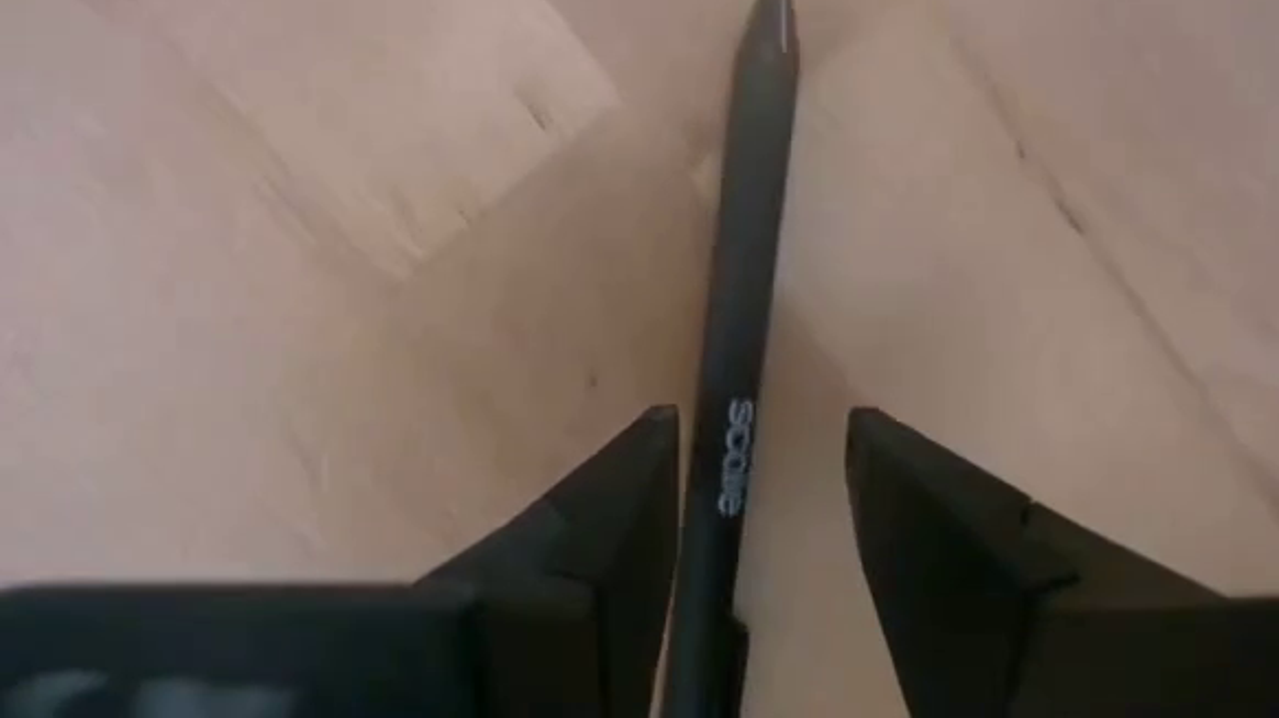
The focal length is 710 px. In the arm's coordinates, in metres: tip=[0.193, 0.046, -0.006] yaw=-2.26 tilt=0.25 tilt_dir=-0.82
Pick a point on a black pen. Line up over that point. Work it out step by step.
Black pen: pixel (748, 216)
Going straight down, the gripper lands at: (766, 432)
Error right in the image: about -0.005 m
Error up in the image: about 0.034 m
Image right, in the arm's axes = (cos(yaw), sin(yaw)) = (cos(-2.26), sin(-2.26)) = (-0.636, -0.772)
Image up, in the arm's axes = (-sin(yaw), cos(yaw)) = (0.772, -0.636)
Move = error right * image right + error up * image up = -0.005 * (-0.636, -0.772) + 0.034 * (0.772, -0.636) = (0.029, -0.018) m
Goal = tip + move = (0.193, 0.046) + (0.029, -0.018) = (0.222, 0.028) m
Distance to move = sqrt(0.029^2 + (-0.018)^2) = 0.034 m
Lined up before the move (within 0.02 m)? 0.034 >= 0.02, so no
